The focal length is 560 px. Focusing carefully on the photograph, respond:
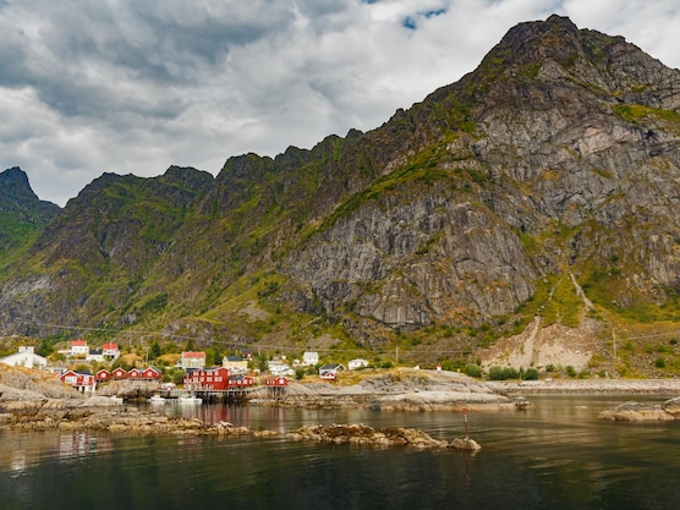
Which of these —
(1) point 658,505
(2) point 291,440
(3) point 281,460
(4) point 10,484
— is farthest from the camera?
(2) point 291,440

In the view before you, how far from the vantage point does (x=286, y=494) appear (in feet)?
140

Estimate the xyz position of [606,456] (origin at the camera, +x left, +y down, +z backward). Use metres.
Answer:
(-27.32, 20.81, -57.39)

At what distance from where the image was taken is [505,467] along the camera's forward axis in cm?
5202

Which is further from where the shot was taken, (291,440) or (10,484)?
(291,440)

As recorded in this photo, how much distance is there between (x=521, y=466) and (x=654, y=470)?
11641 mm

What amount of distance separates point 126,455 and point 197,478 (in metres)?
17.6

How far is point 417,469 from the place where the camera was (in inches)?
2044

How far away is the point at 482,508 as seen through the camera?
3852 cm

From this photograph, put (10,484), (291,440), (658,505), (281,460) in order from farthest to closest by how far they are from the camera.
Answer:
(291,440), (281,460), (10,484), (658,505)

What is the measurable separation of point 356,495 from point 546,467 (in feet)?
66.6

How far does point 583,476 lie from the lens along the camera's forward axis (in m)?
48.1

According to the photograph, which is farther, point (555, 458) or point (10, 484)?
point (555, 458)

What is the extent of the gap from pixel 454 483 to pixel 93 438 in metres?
53.7

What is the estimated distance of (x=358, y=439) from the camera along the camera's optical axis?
68129mm

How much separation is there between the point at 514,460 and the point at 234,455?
1150 inches

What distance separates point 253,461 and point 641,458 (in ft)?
129

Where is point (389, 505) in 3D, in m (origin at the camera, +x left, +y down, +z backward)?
(-3.50, 17.75, -39.59)

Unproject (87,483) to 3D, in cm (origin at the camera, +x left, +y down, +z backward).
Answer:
(2132, 1939, -4768)

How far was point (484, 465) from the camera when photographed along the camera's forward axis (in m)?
53.5

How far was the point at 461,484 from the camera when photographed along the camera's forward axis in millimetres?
45176

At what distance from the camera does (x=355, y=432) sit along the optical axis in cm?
7195

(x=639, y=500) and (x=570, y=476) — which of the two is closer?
(x=639, y=500)
